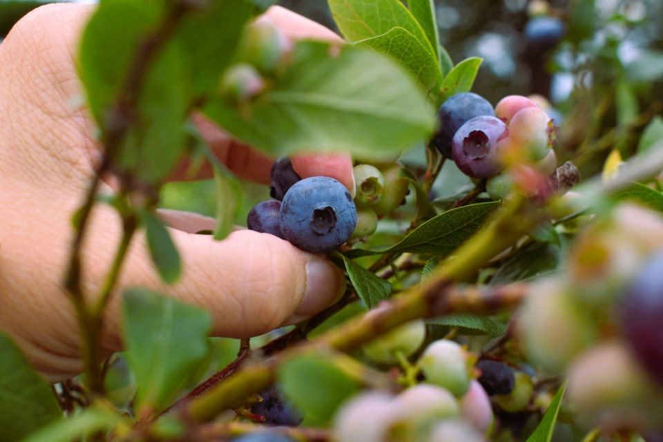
point column 61, row 121 camera distance: 17 centimeters.
distance camera to the out-of-focus berry located at column 553, row 326: 8 centimeters.
point column 313, row 367 camera depth: 9 centimeters.
d(the out-of-focus berry located at column 553, row 326, the berry cluster located at column 327, row 205): 8 centimeters.
point column 460, row 300 vs the berry cluster located at column 327, row 205 nearer camera: Point column 460, row 300.
distant one of point column 476, row 255, the ripe blue blueberry located at column 318, row 215: The ripe blue blueberry located at column 318, row 215.
point column 476, row 255 distance from the ripe blue blueberry located at column 318, row 215: 7 centimeters.
